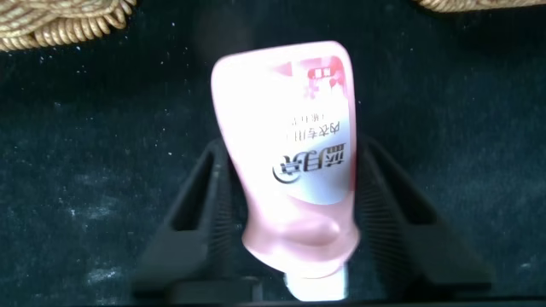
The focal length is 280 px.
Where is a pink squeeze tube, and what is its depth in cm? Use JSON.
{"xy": [283, 89], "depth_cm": 9.1}
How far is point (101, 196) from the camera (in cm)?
12.6
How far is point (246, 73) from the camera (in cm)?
9.1
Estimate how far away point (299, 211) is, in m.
0.105
